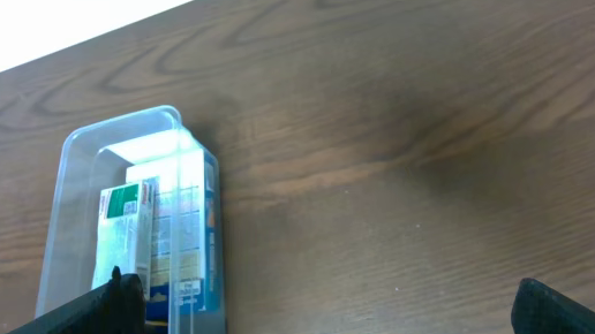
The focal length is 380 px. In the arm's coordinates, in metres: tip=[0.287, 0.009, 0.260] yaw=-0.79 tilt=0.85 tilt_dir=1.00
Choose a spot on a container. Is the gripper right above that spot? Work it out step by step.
Container: at (144, 136)
Spot straight below the gripper: (403, 321)
Offset right in the picture ≈ -0.248 m
Offset up in the picture ≈ 0.178 m
Picture right, in the arm's axes = (cos(yaw), sin(yaw)) = (cos(-0.79), sin(-0.79)) = (0.704, -0.710)
Picture up, in the arm's axes = (-sin(yaw), cos(yaw)) = (0.710, 0.704)
Move = offset right × picture right + offset up × picture up = -0.248 × (0.704, -0.710) + 0.178 × (0.710, 0.704) = (-0.048, 0.301) m
Target = tip + move = (0.287, 0.009) + (-0.048, 0.301) = (0.239, 0.310) m
Length of the move = √((-0.048)² + 0.301²) = 0.305 m
Lined up (within 0.02 m)? 0.305 ≥ 0.02, so no
